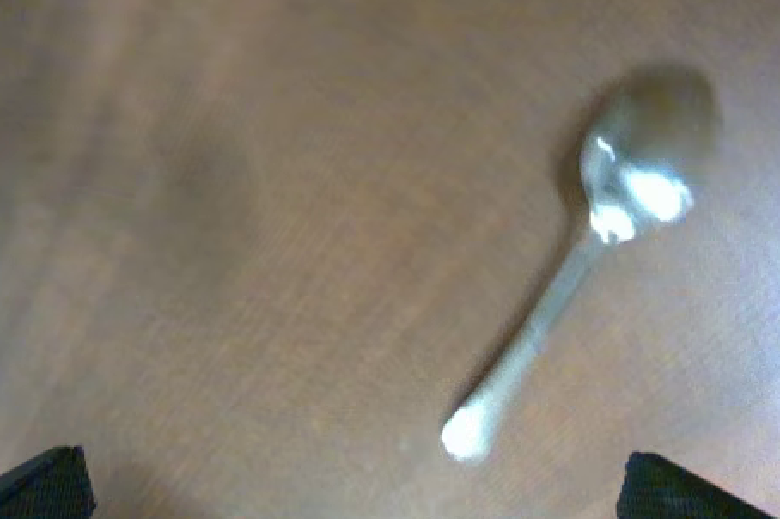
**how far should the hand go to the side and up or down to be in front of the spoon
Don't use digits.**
right: one hundred seventeen millimetres, up: twenty-six millimetres

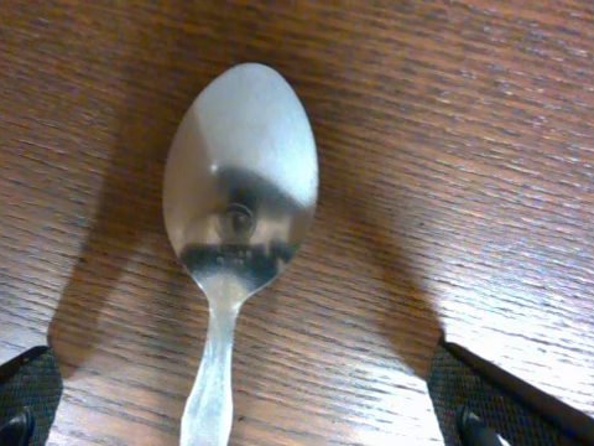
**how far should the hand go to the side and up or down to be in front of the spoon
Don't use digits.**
left: zero millimetres, up: fifty millimetres

